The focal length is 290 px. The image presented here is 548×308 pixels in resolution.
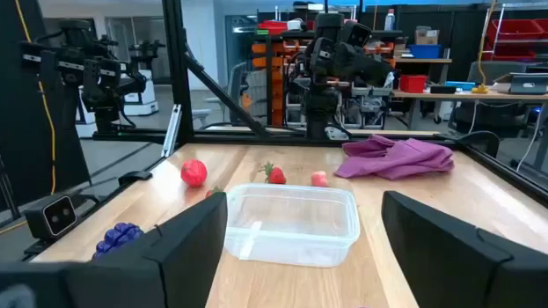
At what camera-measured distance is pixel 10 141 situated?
2.00 metres

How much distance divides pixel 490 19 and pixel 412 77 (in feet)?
6.92

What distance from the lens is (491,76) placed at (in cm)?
231.3

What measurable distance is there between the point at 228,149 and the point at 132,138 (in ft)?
0.97

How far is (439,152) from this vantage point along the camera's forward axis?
560 mm

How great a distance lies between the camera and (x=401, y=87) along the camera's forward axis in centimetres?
229.2

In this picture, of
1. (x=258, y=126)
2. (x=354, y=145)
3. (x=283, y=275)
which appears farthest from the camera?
(x=258, y=126)

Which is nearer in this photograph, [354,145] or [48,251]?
[48,251]

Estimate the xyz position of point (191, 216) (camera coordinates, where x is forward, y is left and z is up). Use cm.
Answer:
(8.1, 2.4, -1.8)

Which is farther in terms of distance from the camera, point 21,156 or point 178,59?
point 21,156

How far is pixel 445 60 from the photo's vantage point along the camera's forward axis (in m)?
3.67

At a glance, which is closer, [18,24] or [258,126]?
[258,126]

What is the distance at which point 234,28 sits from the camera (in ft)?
14.22

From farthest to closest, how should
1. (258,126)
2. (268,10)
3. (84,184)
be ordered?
(268,10) > (84,184) > (258,126)

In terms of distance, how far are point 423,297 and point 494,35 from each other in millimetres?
4412

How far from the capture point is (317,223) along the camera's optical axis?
0.42 m

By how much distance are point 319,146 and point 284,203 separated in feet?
1.19

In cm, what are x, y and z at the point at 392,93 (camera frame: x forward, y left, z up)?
(211.4, -88.4, 44.9)

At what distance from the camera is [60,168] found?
2.33 metres

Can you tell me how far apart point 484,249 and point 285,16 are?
398.3 cm

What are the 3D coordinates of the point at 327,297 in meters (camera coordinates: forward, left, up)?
(0.292, -0.055, -0.149)

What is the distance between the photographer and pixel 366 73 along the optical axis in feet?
1.80

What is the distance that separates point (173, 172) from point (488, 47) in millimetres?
4197
